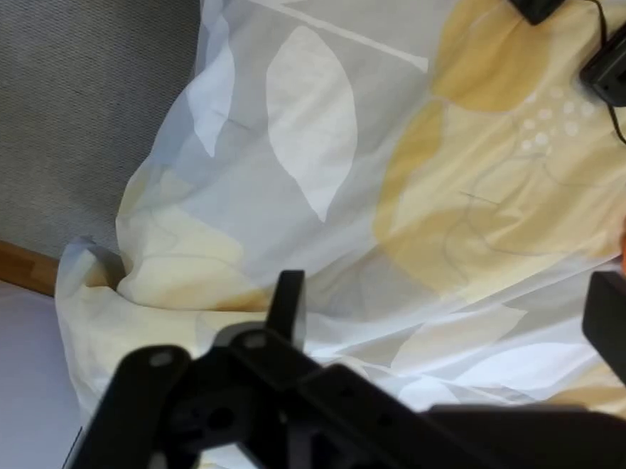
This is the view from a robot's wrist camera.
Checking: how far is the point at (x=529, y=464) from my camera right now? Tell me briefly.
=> The depth of the point at (x=529, y=464) is 0.081 meters.
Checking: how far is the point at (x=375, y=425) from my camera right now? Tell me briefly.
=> The depth of the point at (x=375, y=425) is 0.083 meters.
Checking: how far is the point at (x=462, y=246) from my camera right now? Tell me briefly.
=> The depth of the point at (x=462, y=246) is 0.581 meters.
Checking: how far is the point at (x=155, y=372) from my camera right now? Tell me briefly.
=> The depth of the point at (x=155, y=372) is 0.104 meters.
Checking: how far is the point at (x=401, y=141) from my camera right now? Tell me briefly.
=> The depth of the point at (x=401, y=141) is 0.522 meters.
